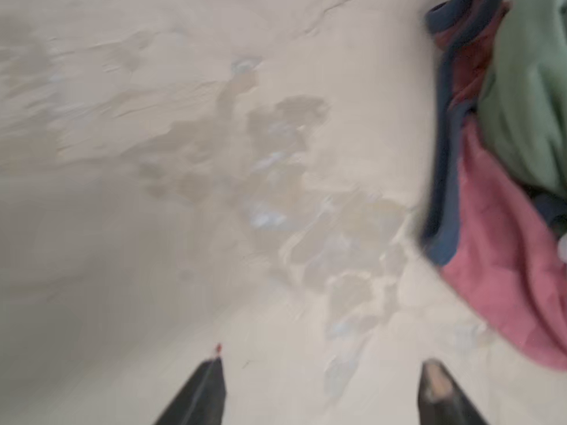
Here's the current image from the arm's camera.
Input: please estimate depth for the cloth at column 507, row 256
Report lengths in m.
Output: 0.244 metres
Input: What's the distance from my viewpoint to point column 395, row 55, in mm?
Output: 291 millimetres
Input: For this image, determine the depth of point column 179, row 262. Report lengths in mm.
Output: 218 millimetres
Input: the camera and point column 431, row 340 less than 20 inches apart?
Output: yes
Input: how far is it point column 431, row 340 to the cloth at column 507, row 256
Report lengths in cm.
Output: 7.4 centimetres
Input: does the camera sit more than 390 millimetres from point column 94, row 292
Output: no
